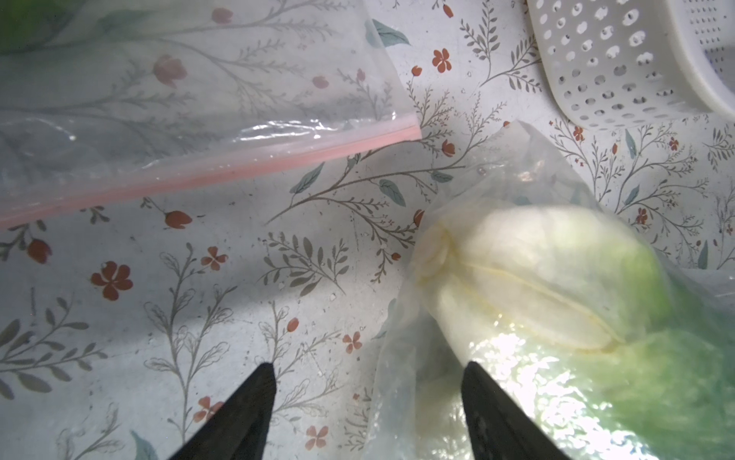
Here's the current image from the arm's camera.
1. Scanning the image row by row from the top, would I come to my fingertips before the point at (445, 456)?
yes
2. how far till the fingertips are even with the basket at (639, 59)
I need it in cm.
11.4
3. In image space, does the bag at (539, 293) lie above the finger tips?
yes
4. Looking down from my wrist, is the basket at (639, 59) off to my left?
no
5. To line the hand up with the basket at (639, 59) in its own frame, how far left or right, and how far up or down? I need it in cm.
right by 15.9, up by 10.3
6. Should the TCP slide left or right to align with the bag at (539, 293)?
right
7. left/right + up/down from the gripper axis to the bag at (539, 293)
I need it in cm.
right by 6.6, up by 2.3
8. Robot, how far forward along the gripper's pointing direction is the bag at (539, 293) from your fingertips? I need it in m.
0.016
